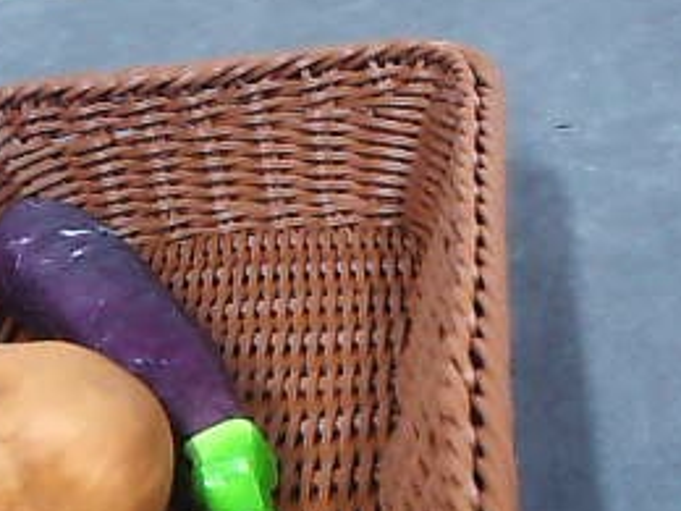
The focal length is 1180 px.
When you look at this picture and think about how far things are from the camera, which would you say is nearer, the point at column 383, row 300 or the basket seen at column 462, row 297?
Answer: The nearer one is the basket seen at column 462, row 297.
How much further away from here is the point at column 674, row 24 than the point at column 90, row 116?
Answer: 13.3 centimetres farther.
depth of the point at column 553, row 32 relative to the point at column 265, row 205, how much more
Answer: My estimate is 14.5 centimetres.
Taking the point at column 150, row 169 as the closer one, how much farther is the point at column 268, row 30?
Answer: Around 20.9 centimetres, I think.
Estimate the real-world distance between the point at column 674, row 24 and the basket seen at column 462, row 297.
Answer: Looks like 32.4 centimetres.
